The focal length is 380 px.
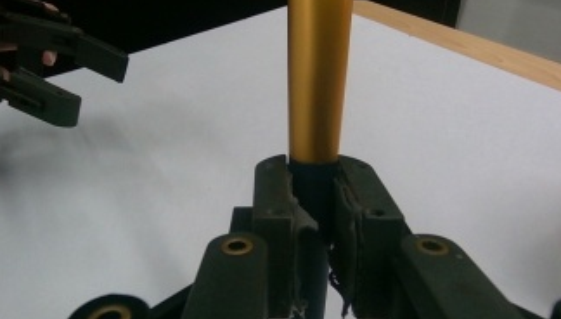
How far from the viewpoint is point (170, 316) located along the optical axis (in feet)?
0.206

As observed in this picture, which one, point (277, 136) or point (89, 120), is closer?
point (277, 136)

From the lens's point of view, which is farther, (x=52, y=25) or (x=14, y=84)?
(x=52, y=25)

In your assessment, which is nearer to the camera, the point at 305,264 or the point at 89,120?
the point at 305,264

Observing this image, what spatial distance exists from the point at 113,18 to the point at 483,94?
30.01 inches

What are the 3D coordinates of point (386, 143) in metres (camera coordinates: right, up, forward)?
(0.088, 0.013, 0.312)

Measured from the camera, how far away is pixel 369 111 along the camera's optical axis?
347mm

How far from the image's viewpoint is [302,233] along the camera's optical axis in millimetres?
87

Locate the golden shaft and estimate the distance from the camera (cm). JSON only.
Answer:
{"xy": [321, 59], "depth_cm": 7.6}

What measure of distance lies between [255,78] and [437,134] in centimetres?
19.5

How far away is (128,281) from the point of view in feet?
0.746

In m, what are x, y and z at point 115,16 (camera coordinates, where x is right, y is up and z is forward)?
(-0.360, 0.311, 0.822)

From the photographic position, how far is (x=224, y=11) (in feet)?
3.342

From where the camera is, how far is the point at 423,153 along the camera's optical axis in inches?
11.75

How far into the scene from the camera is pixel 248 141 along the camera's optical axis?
1.071ft

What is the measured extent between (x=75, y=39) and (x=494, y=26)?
5.901 ft

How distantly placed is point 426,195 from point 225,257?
9.01 inches

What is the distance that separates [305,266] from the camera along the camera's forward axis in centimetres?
9.1
